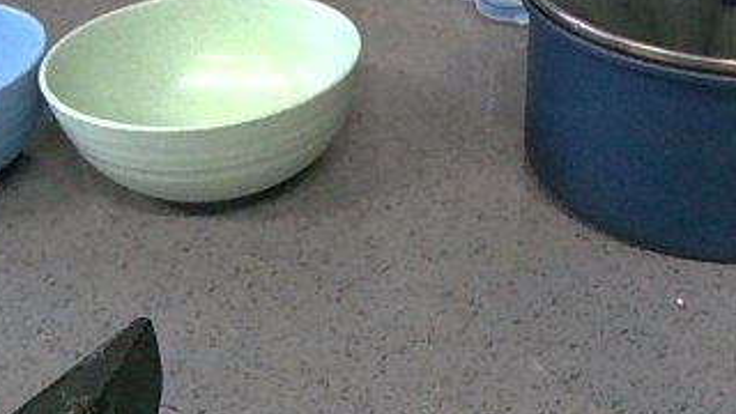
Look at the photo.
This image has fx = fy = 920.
Query: Is the green bowl @ (201,95) most distant from the left or right edge of the photo?
Result: Right.
Query: Where would you grab the green bowl @ (201,95), its right or left side, to pull it out toward the nearest side edge of the image?
Result: Left.
